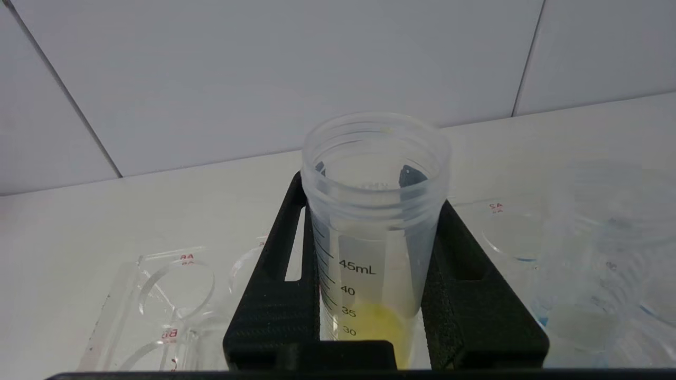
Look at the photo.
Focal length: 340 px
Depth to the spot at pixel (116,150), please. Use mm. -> Depth: 315mm.
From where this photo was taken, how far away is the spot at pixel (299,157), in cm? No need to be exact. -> Depth: 33cm.
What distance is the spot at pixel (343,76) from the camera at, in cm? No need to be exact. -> Roughly 29cm from the viewpoint.
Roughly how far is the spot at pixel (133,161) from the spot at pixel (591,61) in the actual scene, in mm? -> They're about 442mm apart.
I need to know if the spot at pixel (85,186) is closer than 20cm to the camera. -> No
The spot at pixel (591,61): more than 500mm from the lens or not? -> No
